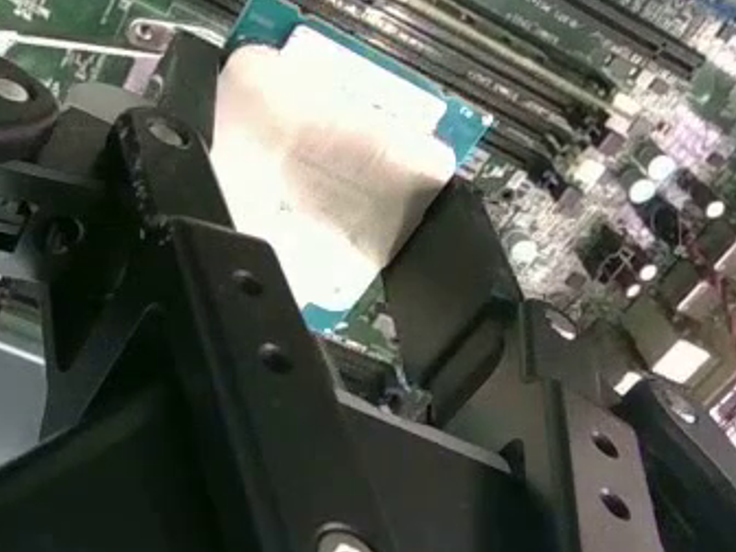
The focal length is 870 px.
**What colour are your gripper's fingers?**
Black

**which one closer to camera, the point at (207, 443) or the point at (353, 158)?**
point at (207, 443)

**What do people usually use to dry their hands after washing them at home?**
A towel

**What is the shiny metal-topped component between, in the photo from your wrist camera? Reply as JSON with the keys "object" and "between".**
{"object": "shiny metal-topped component", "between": "the two gripper fingers"}

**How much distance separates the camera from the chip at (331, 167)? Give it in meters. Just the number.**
0.144

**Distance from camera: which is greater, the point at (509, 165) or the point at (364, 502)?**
point at (509, 165)

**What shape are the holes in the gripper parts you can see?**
Round

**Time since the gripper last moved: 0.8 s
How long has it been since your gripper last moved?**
My gripper last moved 0.8 s ago.

